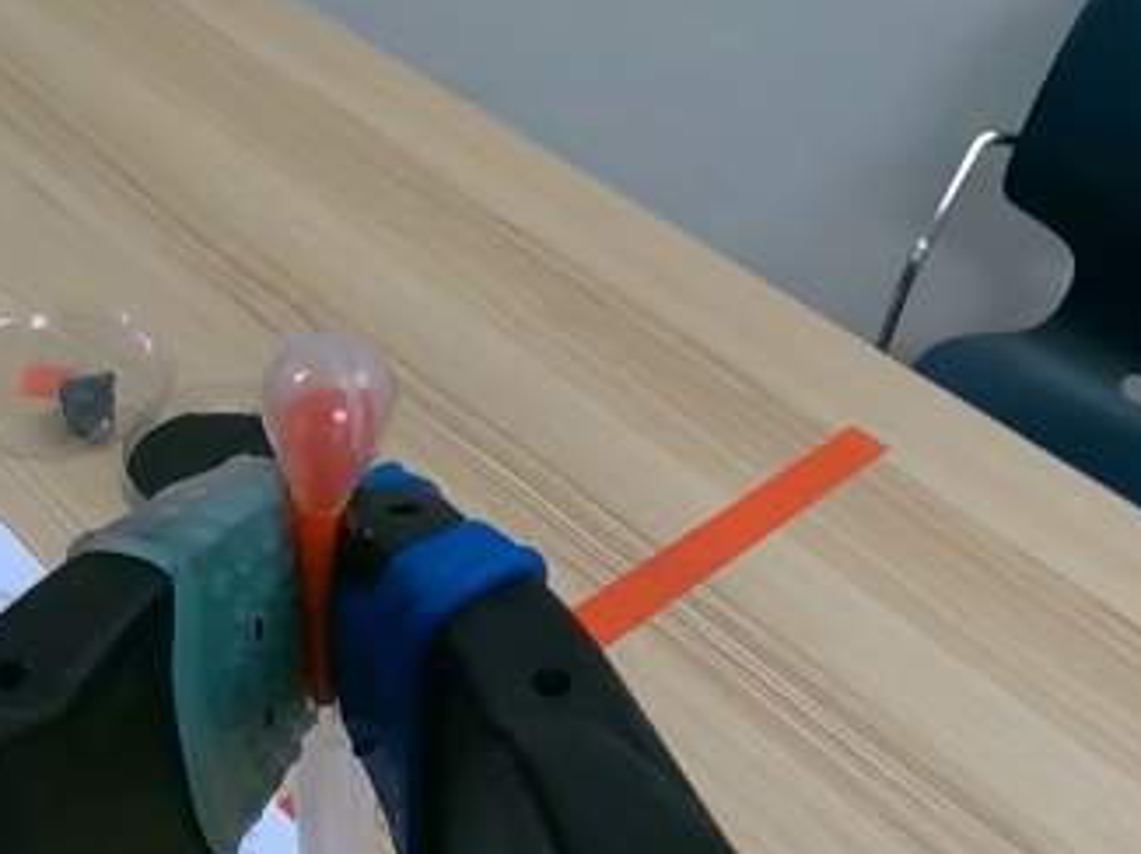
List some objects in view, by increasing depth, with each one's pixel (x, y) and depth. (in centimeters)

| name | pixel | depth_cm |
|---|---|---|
| small dark gray stone | [85, 404] | 51.0 |
| black round lid | [176, 449] | 52.2 |

